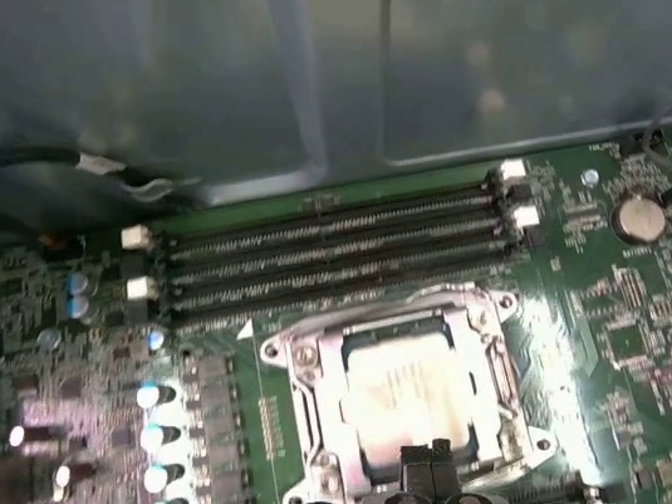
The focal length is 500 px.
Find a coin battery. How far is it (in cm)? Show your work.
Pixel: (638, 218)
Edges: (612, 219), (666, 219)
Size in pixels = 666 - 612 = 54 px
Physical size ≈ 2.3 cm
Depth = focal length × physical size / size in pixels = 500 × 2.3 / 54 = 21.3 cm
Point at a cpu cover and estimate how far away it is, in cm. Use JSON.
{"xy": [302, 356], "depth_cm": 18.7}
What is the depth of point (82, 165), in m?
0.158
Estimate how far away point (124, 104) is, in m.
0.140
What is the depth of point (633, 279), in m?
0.209
